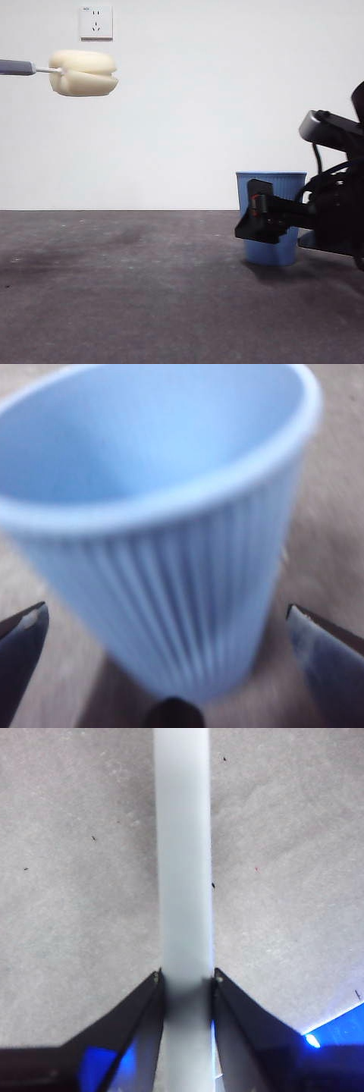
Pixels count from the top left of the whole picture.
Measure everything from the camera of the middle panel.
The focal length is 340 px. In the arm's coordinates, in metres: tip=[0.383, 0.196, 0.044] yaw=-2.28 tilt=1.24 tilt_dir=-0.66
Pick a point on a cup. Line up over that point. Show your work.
Cup: pixel (147, 516)
Where the gripper would land: (177, 651)
Error right in the picture ≈ 0.007 m (measured in the arm's xy plane; from this camera angle, the point appears left of the landing spot)
Error up in the picture ≈ -0.042 m (measured in the arm's xy plane; from this camera angle, the point appears above the landing spot)
Picture right, in the arm's axes = (cos(yaw), sin(yaw)) = (cos(-2.28), sin(-2.28)) = (-0.651, -0.759)
Picture up, in the arm's axes = (-sin(yaw), cos(yaw)) = (0.759, -0.651)
Move = error right × picture right + error up × picture up = 0.007 × (-0.651, -0.759) + (-0.042) × (0.759, -0.651) = (-0.036, 0.022) m
Goal = tip + move = (0.383, 0.196) + (-0.036, 0.022) = (0.347, 0.218) m
Distance to move = √((-0.036)² + 0.022²) = 0.042 m
Lined up to begin with (within 0.02 m)? 0.042 ≥ 0.02, so no
